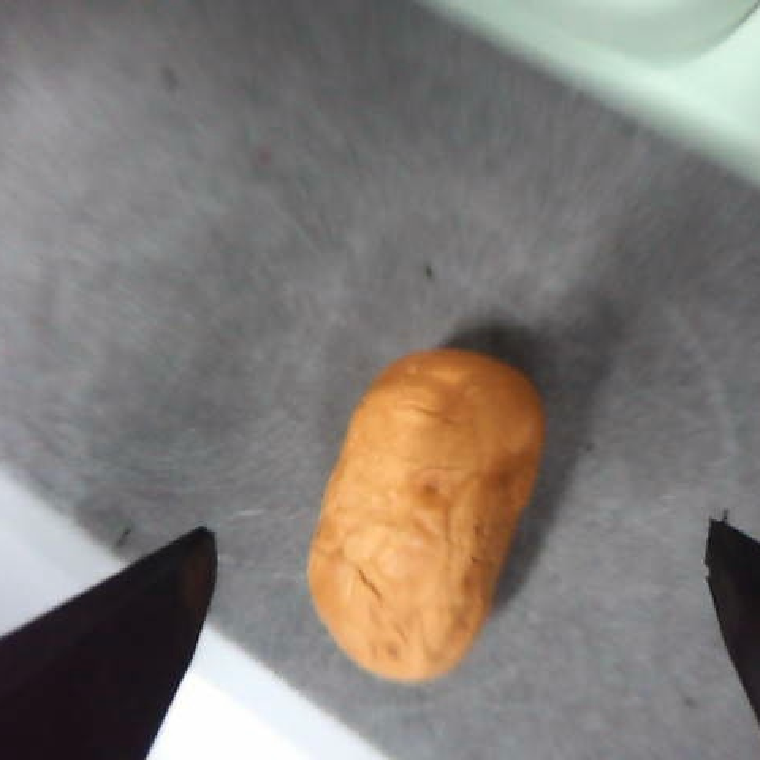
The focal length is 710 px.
Query: my fingertips and the potato, less than 4 inches apart? (yes/no)
Result: yes
